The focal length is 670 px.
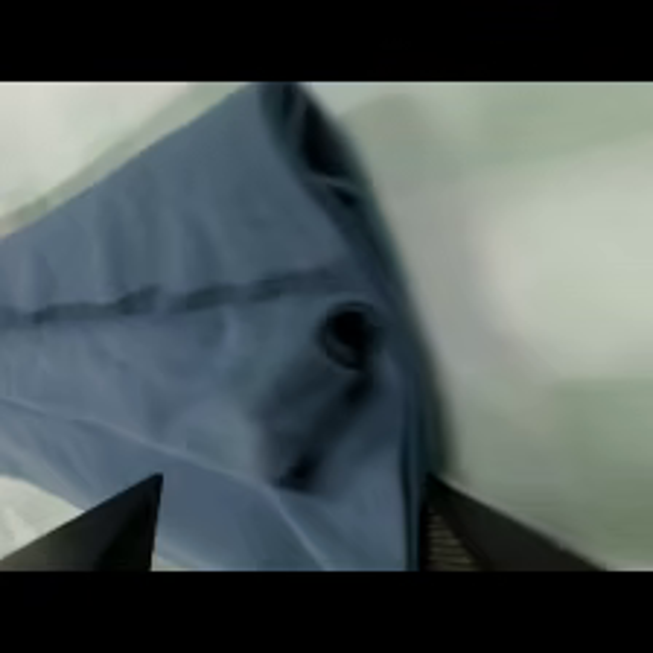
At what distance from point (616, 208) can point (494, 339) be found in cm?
3.7

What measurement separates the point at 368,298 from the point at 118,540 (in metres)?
0.082

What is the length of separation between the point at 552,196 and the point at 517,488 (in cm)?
6.9

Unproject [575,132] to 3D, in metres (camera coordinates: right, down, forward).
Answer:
(0.049, -0.039, 0.113)

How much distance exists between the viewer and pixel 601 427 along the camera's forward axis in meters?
0.133

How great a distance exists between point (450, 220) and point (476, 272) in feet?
0.039

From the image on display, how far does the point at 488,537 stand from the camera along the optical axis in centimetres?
14.9

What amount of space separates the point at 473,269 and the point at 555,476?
0.162 ft

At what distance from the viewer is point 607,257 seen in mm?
117

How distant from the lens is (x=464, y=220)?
134 mm

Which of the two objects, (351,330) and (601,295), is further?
(351,330)

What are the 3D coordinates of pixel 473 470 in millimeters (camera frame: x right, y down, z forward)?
(46, 26, 163)

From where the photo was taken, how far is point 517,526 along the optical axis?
0.154 m

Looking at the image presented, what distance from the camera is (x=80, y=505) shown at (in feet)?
1.103

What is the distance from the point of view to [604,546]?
0.145 m

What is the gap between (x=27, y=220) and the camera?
28.6 centimetres

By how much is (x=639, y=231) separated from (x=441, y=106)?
4.2 cm

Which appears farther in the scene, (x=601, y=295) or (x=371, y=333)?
(x=371, y=333)

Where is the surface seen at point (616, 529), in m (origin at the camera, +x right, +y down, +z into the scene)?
(0.070, 0.035, 0.141)

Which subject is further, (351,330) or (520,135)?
(351,330)

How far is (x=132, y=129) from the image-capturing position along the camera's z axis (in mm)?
204
